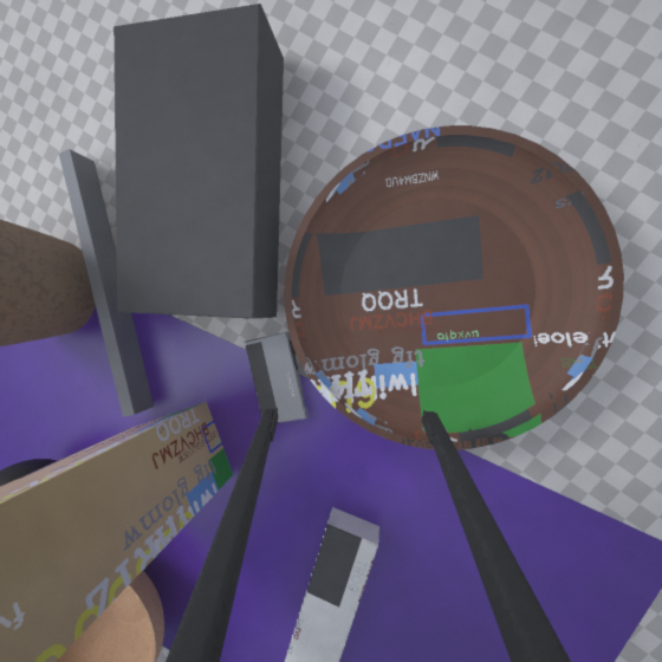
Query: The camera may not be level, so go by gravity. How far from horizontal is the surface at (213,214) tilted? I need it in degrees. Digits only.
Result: 0
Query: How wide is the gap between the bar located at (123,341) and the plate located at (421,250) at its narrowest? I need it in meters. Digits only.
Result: 0.117
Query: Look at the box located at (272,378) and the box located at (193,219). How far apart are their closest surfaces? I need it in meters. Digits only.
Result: 0.010
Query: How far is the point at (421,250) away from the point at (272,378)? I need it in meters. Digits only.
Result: 0.117
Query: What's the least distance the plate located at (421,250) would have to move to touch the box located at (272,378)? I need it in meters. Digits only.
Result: 0.013
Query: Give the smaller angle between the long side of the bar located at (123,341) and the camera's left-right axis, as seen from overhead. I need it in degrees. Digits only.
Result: 77
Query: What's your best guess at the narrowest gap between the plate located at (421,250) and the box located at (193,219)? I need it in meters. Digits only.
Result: 0.011
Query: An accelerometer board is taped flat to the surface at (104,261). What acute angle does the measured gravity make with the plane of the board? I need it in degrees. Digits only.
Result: 0
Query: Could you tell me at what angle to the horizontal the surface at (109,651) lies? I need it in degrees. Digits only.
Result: 39
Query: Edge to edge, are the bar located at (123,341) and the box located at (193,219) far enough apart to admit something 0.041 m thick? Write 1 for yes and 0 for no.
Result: 0
